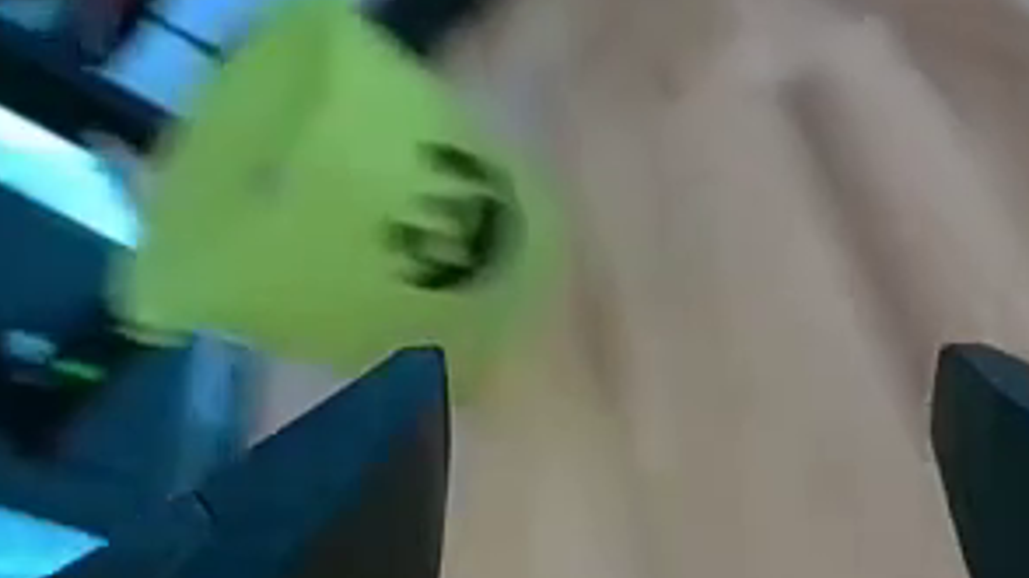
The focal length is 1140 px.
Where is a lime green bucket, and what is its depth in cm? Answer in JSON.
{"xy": [348, 243], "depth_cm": 39.3}
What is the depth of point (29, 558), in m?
2.231
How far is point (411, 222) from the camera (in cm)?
40.6
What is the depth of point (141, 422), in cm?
264.7
